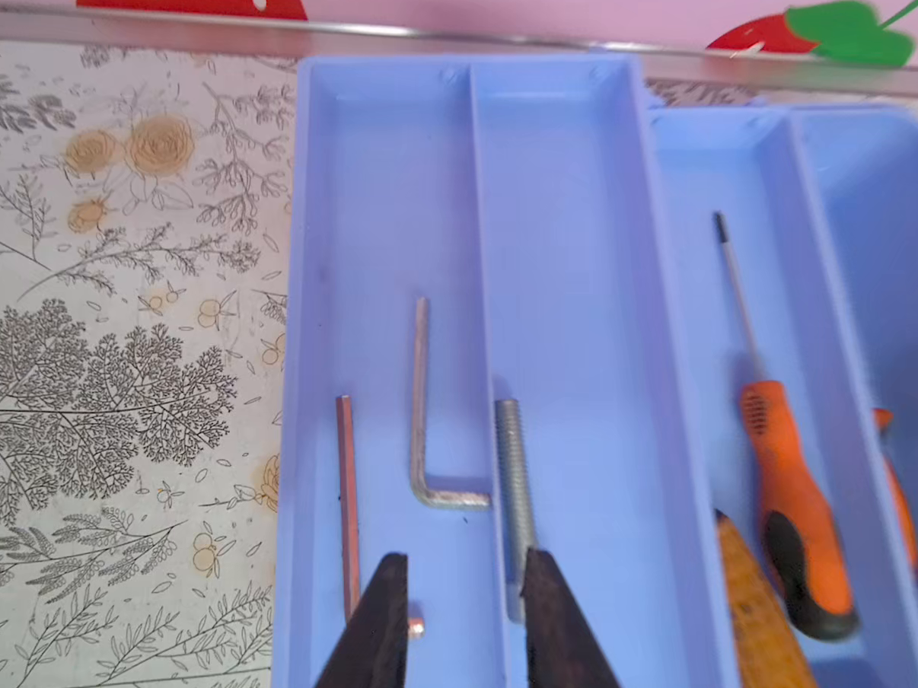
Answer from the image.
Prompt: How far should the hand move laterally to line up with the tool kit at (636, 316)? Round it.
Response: Right 0.06 metres.

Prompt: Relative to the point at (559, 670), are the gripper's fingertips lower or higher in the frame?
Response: Higher.

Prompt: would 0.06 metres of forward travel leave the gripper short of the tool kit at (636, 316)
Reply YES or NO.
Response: YES.

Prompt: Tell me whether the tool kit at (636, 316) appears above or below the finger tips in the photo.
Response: Above.

